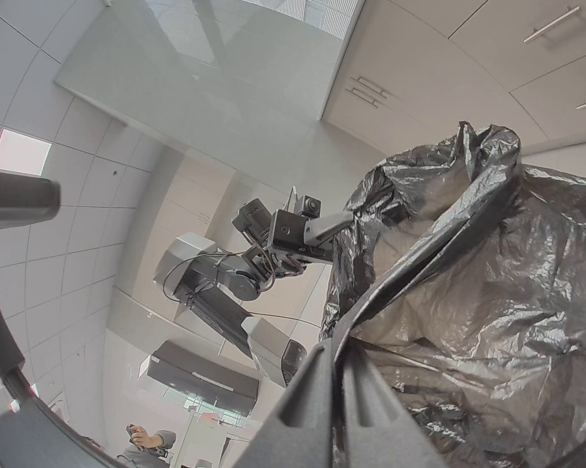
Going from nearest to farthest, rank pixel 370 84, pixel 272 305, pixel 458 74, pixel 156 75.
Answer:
1. pixel 458 74
2. pixel 370 84
3. pixel 156 75
4. pixel 272 305

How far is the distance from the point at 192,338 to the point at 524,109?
4.075 m

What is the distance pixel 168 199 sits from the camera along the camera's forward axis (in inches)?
107.83

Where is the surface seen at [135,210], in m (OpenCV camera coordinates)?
(-2.322, -0.319, 2.970)

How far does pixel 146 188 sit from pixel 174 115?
239.0cm

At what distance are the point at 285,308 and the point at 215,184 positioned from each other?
1770 mm

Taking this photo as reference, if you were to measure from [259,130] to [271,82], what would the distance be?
290 mm

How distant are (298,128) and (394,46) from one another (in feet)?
2.258

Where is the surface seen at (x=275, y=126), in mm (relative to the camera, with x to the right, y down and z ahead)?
(-104, -554, 1095)

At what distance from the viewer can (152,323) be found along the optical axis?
314.8cm

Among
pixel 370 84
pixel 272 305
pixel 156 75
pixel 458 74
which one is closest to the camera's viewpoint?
pixel 458 74

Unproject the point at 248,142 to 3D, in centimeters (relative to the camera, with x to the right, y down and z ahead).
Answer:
(-23.7, -46.2, 109.8)

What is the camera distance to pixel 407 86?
57.2 cm

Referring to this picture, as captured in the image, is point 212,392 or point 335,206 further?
point 212,392

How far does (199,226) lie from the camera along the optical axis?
9.113 feet

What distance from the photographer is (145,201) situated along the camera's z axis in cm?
296.7

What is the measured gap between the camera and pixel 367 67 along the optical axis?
0.589 metres

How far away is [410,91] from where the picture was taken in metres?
0.586

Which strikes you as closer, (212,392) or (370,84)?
(370,84)

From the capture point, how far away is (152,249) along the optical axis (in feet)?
9.196

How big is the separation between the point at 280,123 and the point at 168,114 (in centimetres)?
62.9

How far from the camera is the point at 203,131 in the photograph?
3.562 ft

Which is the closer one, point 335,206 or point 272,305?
point 335,206
